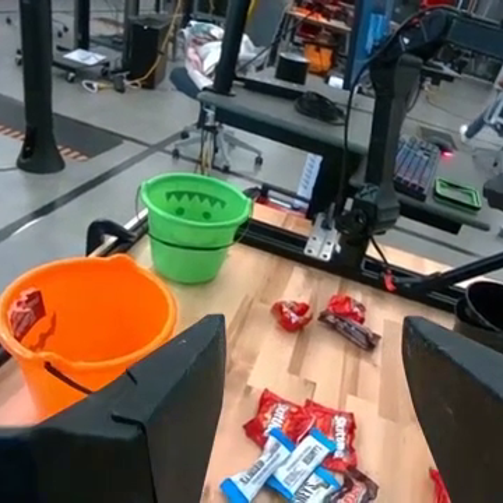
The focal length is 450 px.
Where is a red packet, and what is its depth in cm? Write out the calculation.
Position in the image: (281, 414)
Edges: (257, 412), (301, 438)
Apparent size = sqrt((301 - 257)^2 + (438 - 412)^2) = 51 px
Real size ≈ 5.8 cm
Depth = focal length * real size / apparent size = 450 * 5.8 / 51 = 51.2 cm
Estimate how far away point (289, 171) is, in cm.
337.4
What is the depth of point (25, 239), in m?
2.112
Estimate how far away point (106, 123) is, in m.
3.497
